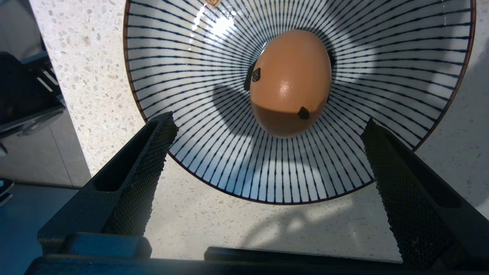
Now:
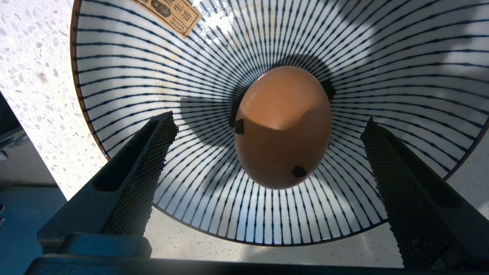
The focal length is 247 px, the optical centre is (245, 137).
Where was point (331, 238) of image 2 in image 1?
[327, 197]
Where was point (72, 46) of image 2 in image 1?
[127, 2]
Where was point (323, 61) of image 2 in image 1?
[326, 34]
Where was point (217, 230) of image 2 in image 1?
[225, 187]
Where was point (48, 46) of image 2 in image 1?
[96, 13]
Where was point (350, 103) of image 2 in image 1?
[347, 73]
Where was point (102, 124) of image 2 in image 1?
[137, 76]
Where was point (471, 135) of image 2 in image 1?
[445, 96]
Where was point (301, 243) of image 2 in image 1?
[300, 202]
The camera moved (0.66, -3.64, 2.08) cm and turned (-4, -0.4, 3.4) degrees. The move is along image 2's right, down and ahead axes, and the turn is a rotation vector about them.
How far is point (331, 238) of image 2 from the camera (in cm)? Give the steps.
In image 1: (327, 197)
Lens distortion: small
With the camera's turn undone = (327, 197) rotated by (4, 0.4, -3.4) degrees = (331, 174)
Shift in y = 174 - 238 = -64 px
Pixels from centre = 174 - 137 = 37 px
Depth = (focal length * move down - pixels from centre * move ahead) / shift = (247 * (-3.64) - 37 * 2.08) / (-64) = (-899.08 - 76.96) / (-64) = -976.04 / (-64) = 15.3 cm
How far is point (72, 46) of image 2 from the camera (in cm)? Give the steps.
In image 1: (127, 2)
Lens distortion: small
With the camera's turn undone = (127, 2) rotated by (4, 0.4, -3.4) degrees = (116, -13)
Shift in y = -13 - 46 = -59 px
Pixels from centre = -13 - 137 = -150 px
Depth = (focal length * move down - pixels from centre * move ahead) / shift = (247 * (-3.64) - (-150) * 2.08) / (-59) = (-899.08 - (-312)) / (-59) = -587.08 / (-59) = 10.0 cm
